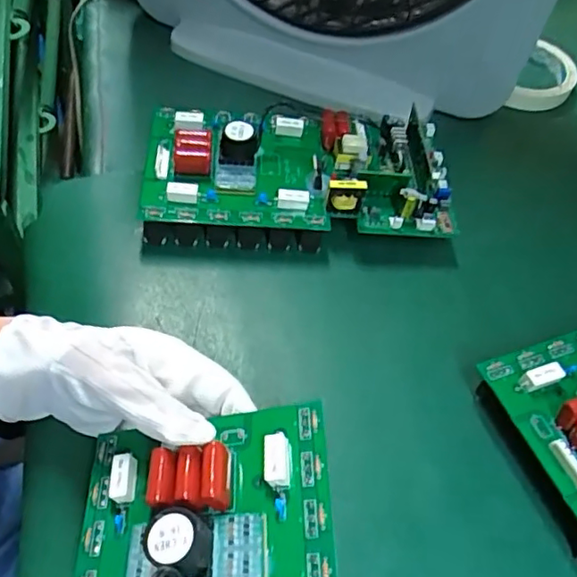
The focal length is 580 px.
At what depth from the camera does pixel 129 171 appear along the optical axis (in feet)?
1.515

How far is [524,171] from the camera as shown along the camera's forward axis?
0.512 m

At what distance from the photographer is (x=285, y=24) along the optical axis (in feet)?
1.714

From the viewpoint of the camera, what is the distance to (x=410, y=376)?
392 mm

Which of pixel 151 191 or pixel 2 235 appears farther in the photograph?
pixel 2 235

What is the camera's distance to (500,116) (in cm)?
55.1

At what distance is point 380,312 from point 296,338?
6.4cm

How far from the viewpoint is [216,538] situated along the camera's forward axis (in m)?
0.252

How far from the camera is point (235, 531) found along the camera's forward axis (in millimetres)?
252

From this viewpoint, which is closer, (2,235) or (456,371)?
(456,371)

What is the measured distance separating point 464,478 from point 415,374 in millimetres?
71

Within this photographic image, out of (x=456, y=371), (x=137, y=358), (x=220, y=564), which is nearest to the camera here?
(x=220, y=564)

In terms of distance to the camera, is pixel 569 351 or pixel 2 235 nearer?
pixel 569 351

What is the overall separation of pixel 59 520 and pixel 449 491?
22.6 centimetres

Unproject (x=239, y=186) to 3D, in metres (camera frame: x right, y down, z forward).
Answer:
(-0.036, -0.074, 0.422)

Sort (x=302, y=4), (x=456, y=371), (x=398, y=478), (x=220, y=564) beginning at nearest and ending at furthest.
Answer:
(x=220, y=564) → (x=398, y=478) → (x=456, y=371) → (x=302, y=4)

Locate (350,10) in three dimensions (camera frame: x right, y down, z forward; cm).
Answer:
(5.3, -24.5, 52.8)

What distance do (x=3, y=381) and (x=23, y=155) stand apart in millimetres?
393

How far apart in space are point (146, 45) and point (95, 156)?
0.169 meters

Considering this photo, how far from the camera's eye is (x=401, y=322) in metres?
0.411

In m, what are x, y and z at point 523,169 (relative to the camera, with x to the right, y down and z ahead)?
(0.197, -0.100, 0.513)

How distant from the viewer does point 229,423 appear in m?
0.293

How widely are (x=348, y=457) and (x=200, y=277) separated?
0.159 m
